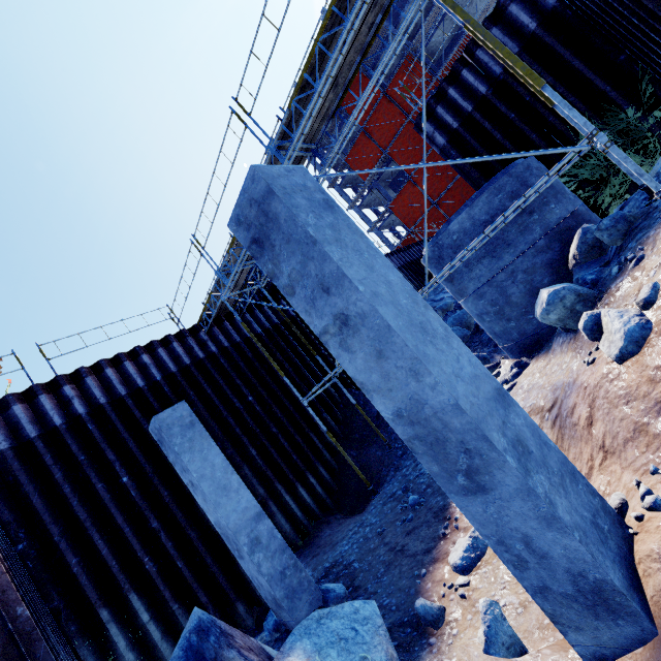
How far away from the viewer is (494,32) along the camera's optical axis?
27.8ft

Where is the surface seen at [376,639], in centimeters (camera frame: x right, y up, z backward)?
(46, -313, -334)

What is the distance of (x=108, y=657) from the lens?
6504 millimetres

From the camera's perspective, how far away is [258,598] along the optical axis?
320 inches

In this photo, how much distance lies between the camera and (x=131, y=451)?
8492mm

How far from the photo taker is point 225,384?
10.9 metres

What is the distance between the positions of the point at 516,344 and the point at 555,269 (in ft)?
6.16

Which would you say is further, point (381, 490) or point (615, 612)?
point (381, 490)

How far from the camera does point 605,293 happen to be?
421cm

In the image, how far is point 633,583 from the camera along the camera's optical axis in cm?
201

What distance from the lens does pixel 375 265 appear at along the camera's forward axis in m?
2.56

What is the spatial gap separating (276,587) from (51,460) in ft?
20.0

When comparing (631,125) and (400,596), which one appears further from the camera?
(631,125)

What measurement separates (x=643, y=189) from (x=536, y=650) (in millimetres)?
6067

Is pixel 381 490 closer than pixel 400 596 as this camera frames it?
No

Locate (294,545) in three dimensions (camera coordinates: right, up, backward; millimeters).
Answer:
(-997, -6027, -9250)

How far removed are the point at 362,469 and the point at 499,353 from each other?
223 inches

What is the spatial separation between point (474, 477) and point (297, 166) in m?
2.78

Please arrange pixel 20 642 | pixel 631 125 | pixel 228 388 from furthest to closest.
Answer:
1. pixel 228 388
2. pixel 631 125
3. pixel 20 642

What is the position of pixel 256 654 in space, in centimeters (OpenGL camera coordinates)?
(-76, -334, -341)

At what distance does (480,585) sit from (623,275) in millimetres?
4050

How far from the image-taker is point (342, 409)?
1267 centimetres

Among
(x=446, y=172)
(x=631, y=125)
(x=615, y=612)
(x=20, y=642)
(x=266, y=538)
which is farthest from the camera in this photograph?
(x=446, y=172)
